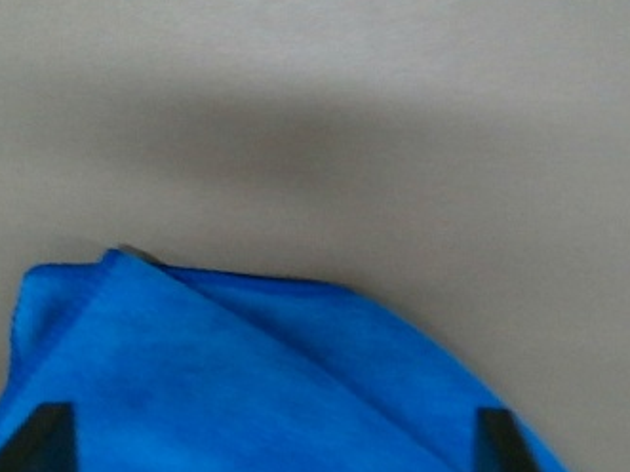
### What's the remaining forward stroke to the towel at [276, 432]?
Approx. 108 mm

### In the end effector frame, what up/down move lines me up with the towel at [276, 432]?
56 mm down

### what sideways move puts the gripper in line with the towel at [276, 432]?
8 mm left

